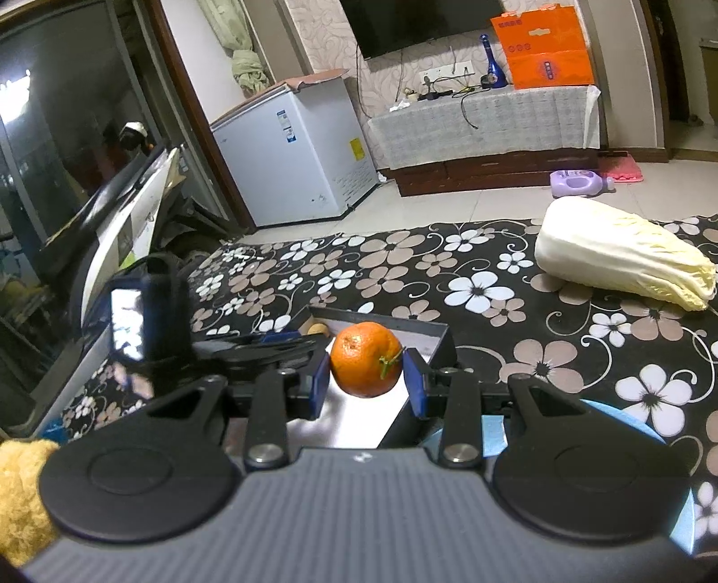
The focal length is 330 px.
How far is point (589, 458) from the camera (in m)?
0.05
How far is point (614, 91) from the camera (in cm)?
123.3
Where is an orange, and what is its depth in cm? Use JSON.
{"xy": [365, 357], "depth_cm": 13.1}
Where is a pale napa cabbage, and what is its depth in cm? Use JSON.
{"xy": [592, 243], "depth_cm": 25.0}
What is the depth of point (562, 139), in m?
1.28
